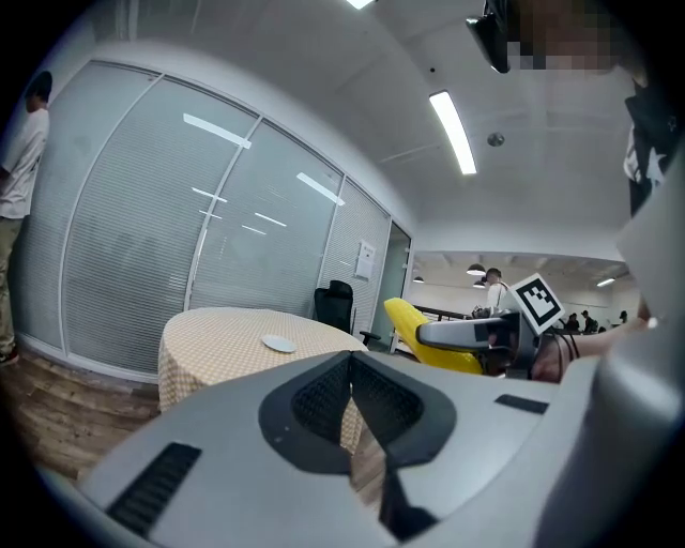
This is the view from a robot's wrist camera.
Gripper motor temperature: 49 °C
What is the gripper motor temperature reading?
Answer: 49 °C
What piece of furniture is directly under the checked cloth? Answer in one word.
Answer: Table
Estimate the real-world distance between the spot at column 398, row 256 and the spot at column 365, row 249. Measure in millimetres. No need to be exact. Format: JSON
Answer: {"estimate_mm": 1227}
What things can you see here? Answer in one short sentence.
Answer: I can see a cloth-covered round table, a white plate, a black chair, a yellow object, glass partitions, ceiling lights, grippers and some people.
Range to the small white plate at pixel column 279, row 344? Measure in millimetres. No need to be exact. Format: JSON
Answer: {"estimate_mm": 617}
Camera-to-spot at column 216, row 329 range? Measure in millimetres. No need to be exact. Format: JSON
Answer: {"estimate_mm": 575}
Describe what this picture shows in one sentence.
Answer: A gripper's wide-angle camera looks across an office-like room with a round table covered in a checked cloth, glass partitions, a second gripper with a square marker, and several people.
